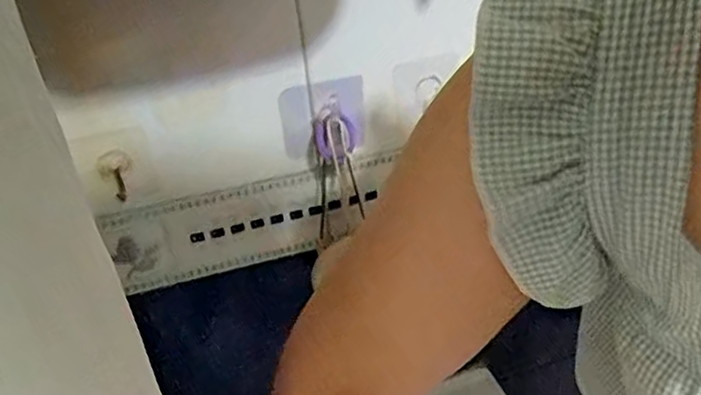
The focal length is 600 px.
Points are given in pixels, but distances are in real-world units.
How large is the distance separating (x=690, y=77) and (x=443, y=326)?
18.1 cm

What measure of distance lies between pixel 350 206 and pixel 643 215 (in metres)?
0.32

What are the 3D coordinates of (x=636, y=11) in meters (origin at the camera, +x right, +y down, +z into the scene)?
(0.111, -0.072, 0.234)

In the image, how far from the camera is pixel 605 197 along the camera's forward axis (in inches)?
10.14

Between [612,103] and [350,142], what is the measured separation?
283 millimetres

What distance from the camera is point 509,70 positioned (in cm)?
23.8

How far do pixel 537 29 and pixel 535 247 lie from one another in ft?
0.32

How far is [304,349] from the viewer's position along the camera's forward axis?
36.7 cm

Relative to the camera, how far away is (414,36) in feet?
1.64

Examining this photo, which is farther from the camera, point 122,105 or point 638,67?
point 122,105

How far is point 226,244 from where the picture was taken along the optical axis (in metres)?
0.53

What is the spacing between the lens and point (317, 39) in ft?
1.55

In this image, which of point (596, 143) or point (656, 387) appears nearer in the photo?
point (596, 143)

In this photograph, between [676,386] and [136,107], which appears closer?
[676,386]

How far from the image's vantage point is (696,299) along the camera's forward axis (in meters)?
0.26

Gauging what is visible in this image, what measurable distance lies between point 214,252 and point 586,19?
1.253 ft

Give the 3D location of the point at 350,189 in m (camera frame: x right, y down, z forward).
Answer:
(0.000, -0.007, 0.534)

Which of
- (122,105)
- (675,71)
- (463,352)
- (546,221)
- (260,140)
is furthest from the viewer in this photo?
(260,140)

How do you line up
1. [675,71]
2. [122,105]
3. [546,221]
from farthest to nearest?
1. [122,105]
2. [546,221]
3. [675,71]

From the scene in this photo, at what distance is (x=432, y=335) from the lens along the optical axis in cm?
34.3

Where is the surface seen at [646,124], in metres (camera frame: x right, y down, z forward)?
(0.116, -0.029, 0.237)

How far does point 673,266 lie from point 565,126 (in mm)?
78

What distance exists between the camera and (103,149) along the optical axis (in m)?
0.45
